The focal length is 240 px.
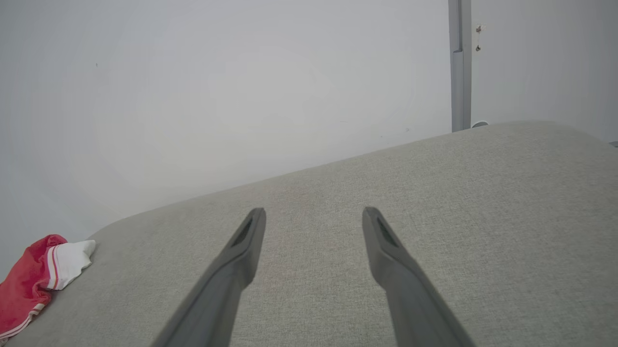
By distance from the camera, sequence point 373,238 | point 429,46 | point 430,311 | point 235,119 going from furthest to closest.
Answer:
point 235,119 > point 429,46 > point 373,238 > point 430,311

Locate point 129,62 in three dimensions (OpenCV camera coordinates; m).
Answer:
(-0.411, -0.256, 0.541)

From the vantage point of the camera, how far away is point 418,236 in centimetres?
25.8

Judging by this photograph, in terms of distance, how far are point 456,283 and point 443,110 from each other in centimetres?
48.0

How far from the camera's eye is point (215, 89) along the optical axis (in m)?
0.57

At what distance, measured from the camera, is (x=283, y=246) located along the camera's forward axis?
308 mm

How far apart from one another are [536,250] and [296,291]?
22.9cm

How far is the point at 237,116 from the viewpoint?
23.63 inches

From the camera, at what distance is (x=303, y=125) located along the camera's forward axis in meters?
0.60

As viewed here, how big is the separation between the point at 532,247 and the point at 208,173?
692mm

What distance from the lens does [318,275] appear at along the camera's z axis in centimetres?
25.6

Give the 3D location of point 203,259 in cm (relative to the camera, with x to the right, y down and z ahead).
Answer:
(-14.6, 12.3, 33.8)

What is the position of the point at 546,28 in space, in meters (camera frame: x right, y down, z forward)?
(0.535, -0.323, 0.501)

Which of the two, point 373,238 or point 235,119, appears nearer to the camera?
point 373,238

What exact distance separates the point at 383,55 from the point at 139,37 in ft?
1.75

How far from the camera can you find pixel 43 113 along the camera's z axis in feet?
2.02

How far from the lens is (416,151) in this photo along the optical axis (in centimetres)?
41.2

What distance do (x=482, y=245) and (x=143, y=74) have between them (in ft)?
2.33

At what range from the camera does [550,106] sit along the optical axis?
0.59 m

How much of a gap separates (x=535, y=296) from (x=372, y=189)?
0.20m

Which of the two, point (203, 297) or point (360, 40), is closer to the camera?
point (203, 297)

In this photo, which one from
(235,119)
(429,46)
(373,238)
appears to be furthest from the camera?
(235,119)
